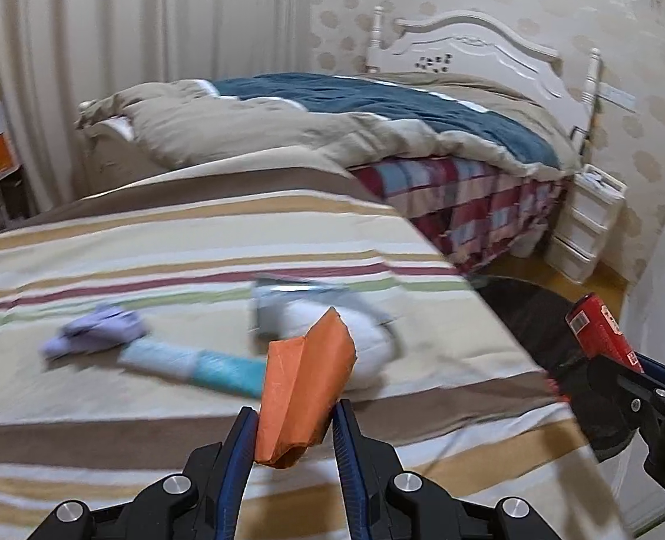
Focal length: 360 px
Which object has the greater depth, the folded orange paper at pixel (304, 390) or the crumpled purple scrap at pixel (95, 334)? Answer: The crumpled purple scrap
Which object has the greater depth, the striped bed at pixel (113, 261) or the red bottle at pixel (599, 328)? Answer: The striped bed
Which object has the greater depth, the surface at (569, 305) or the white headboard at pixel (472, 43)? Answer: The white headboard at pixel (472, 43)
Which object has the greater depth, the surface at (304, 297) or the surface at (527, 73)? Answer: The surface at (527, 73)
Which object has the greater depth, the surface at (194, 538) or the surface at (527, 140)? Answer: The surface at (527, 140)
